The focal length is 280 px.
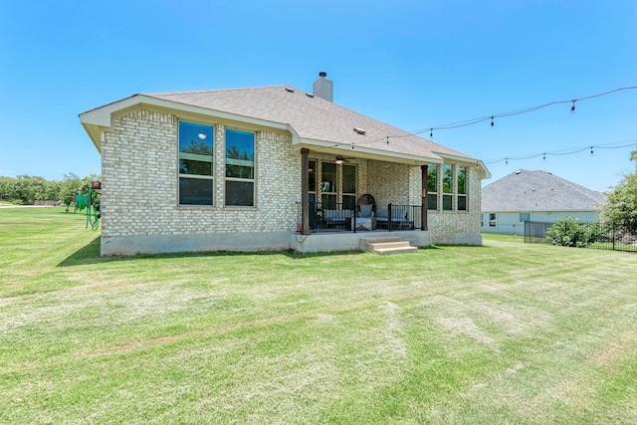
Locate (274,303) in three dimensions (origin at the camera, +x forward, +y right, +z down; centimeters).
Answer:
(389, -60, 124)

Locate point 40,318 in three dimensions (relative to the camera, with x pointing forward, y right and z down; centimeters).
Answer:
(314, -307, 118)

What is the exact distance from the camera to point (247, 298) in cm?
407

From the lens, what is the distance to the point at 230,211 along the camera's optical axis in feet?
26.4

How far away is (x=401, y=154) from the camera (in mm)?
9703

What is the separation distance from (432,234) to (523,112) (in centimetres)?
559

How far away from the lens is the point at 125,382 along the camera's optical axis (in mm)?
2064

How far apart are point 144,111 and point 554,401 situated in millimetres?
8624

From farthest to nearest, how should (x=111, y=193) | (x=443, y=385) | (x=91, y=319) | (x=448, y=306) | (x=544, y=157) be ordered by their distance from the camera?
(x=544, y=157), (x=111, y=193), (x=448, y=306), (x=91, y=319), (x=443, y=385)

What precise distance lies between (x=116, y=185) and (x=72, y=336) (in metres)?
4.92

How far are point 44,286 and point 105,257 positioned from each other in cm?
238

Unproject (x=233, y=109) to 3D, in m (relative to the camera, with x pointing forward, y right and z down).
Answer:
(7.99, -2.39, -2.88)

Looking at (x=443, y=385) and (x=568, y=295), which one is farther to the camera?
(x=568, y=295)

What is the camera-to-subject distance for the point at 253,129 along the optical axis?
27.2 ft

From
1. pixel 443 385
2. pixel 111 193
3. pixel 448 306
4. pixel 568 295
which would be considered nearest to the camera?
pixel 443 385

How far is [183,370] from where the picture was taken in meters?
2.25

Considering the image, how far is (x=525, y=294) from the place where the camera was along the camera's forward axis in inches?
187

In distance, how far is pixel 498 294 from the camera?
15.4 feet

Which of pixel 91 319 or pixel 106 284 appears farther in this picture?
pixel 106 284

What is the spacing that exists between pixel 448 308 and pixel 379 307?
0.96m

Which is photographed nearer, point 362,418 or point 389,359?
point 362,418

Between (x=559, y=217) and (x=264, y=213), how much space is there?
24.6 metres

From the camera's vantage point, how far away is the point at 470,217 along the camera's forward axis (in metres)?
12.8
